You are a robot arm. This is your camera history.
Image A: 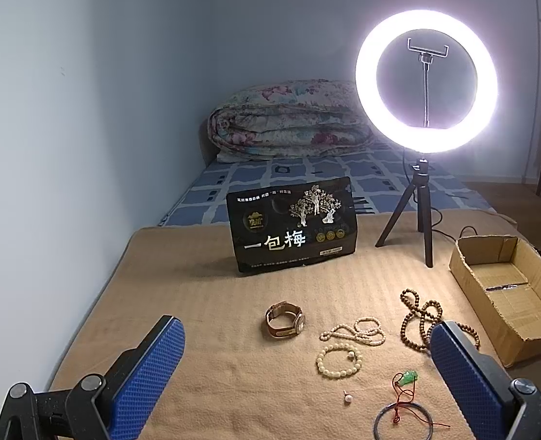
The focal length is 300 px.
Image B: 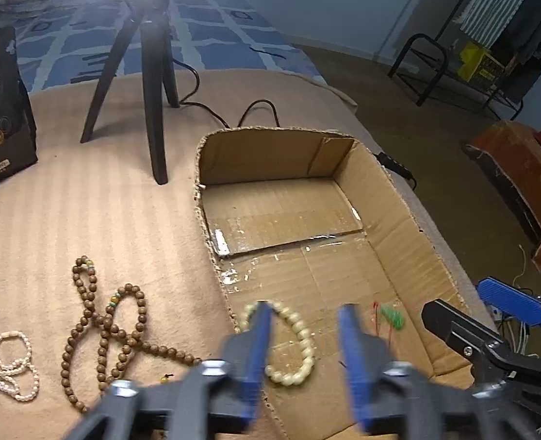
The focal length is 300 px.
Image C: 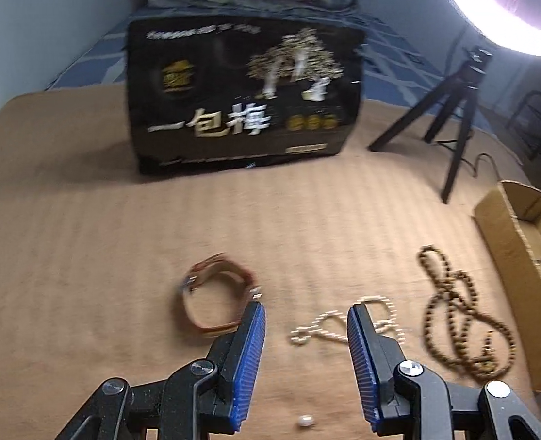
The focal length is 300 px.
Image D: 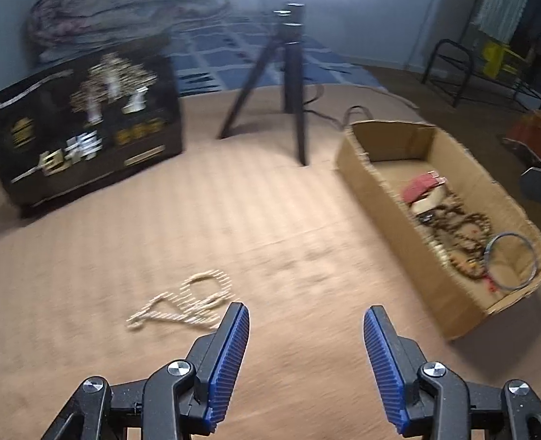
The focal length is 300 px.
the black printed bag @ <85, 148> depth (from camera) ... 276mm
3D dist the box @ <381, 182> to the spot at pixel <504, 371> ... 232mm
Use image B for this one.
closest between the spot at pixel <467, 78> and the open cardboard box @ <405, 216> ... the open cardboard box @ <405, 216>
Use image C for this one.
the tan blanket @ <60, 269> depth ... 208mm
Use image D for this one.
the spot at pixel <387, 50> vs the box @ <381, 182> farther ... the spot at pixel <387, 50>
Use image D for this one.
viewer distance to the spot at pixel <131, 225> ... 284mm
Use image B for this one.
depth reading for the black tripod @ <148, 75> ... 228mm
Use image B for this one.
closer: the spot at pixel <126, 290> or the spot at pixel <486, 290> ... the spot at pixel <486, 290>
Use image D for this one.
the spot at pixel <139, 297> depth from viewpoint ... 234mm
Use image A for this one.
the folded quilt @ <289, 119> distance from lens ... 1199mm
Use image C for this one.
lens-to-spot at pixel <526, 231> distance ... 327mm
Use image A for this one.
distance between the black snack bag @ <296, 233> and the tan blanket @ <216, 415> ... 340mm
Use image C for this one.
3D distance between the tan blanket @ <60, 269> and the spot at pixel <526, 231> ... 574mm
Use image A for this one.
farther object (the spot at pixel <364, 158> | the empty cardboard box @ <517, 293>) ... the spot at pixel <364, 158>
